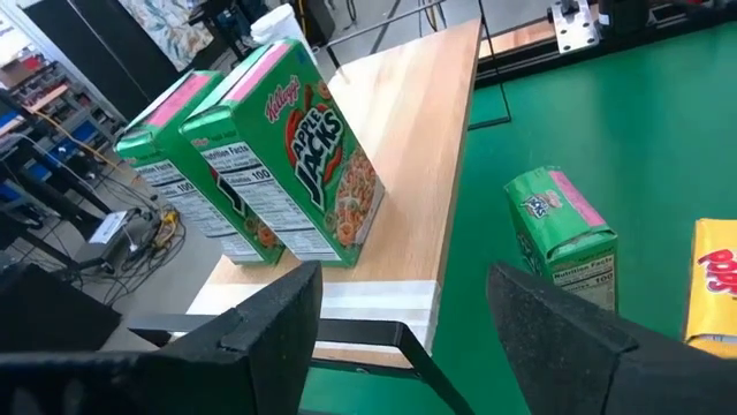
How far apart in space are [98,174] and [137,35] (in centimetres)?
225.0

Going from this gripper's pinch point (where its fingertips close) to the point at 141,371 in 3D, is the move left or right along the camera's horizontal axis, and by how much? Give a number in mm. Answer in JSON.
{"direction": "left", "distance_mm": 32}

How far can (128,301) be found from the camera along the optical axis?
2.281 m

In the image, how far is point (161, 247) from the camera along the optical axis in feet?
8.474

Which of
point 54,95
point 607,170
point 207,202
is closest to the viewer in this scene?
point 207,202

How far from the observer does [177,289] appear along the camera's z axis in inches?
83.76

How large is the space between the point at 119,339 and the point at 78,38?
3744mm

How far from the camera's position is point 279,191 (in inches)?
7.73

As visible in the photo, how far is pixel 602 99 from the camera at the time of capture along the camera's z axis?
1.507 feet

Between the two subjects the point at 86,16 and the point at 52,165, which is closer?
the point at 52,165

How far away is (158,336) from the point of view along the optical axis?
0.240 meters

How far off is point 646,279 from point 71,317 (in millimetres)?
2482

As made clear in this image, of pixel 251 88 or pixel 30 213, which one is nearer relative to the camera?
pixel 251 88

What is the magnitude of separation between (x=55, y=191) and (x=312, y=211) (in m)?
3.757

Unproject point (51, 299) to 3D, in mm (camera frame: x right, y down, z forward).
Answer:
(-1611, 443, 1853)

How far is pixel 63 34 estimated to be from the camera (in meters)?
3.933

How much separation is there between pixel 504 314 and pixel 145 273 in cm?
281.1

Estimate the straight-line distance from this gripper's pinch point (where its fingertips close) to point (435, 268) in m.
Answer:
0.105

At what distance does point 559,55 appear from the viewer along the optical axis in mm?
536

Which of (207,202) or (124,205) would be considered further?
(124,205)

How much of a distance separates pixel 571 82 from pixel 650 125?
140 mm

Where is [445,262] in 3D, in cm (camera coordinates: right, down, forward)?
(4.2, 2.9, 21.5)

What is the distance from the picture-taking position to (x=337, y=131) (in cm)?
23.2

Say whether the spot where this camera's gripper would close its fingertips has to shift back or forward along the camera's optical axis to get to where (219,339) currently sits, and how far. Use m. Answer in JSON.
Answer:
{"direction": "back", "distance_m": 0.048}

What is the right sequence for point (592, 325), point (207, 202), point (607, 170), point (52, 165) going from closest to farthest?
point (592, 325)
point (207, 202)
point (607, 170)
point (52, 165)

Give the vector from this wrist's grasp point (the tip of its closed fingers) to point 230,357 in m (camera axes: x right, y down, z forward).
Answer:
(-0.031, 0.003, -0.054)

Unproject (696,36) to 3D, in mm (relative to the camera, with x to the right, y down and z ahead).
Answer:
(407, -219, 463)
